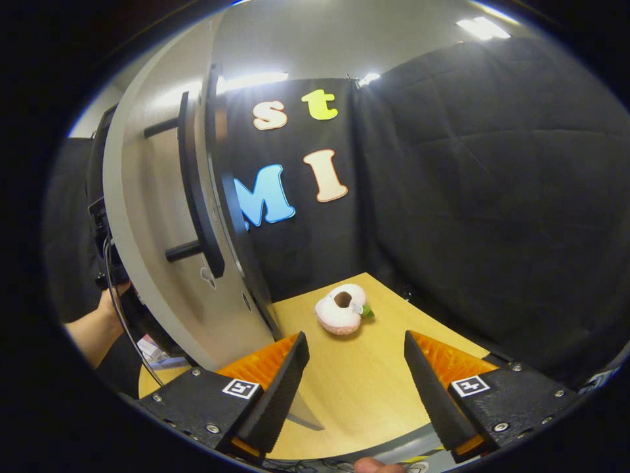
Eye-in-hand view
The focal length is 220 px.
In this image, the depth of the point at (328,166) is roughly 38.5 inches.
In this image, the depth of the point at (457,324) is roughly 28.8 inches.
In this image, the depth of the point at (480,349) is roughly 12.4 inches.
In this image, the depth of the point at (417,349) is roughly 4.0 inches.
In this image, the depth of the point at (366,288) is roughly 29.0 inches.
